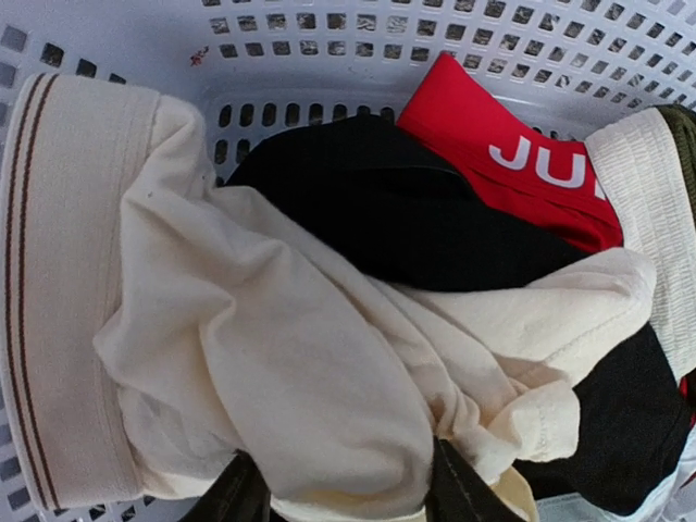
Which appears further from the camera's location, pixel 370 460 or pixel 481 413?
pixel 481 413

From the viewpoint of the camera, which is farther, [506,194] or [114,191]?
[506,194]

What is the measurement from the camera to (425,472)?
7.4 centimetres

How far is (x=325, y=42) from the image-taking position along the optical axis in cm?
12.2

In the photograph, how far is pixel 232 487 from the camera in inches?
2.49

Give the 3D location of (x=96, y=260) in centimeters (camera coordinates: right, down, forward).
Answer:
(-5.5, 0.0, 7.3)

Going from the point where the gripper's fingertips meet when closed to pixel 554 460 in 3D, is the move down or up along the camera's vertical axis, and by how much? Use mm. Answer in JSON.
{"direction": "down", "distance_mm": 19}

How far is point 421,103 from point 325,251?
0.072 meters

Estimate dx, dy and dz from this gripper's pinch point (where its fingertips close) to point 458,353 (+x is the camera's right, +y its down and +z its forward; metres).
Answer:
(0.030, -0.029, 0.004)

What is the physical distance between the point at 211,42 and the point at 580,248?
15.4 centimetres

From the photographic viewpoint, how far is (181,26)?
10.4 cm

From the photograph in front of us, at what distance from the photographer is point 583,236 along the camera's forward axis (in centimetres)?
11.1

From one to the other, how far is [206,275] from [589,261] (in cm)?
10.8

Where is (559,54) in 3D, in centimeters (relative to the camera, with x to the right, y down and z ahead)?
(8.4, -7.9, 10.9)

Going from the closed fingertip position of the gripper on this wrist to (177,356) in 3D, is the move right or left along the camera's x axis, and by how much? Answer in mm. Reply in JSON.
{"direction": "left", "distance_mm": 37}

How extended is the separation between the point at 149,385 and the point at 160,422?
0.012 metres

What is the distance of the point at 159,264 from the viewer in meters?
0.072

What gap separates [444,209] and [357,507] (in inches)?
3.18

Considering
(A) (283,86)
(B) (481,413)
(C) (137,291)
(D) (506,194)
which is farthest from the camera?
(A) (283,86)

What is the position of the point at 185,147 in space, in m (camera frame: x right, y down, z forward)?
(-0.035, -0.026, 0.077)

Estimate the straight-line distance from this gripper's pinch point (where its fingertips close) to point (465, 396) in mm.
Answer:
37

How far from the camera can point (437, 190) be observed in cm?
10.9

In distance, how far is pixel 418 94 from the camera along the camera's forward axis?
0.128 meters

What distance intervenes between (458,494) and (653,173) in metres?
0.129

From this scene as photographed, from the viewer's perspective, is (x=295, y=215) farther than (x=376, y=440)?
Yes

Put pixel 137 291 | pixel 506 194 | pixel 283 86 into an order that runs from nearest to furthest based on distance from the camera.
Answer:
pixel 137 291 → pixel 506 194 → pixel 283 86

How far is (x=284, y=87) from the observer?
0.478 feet
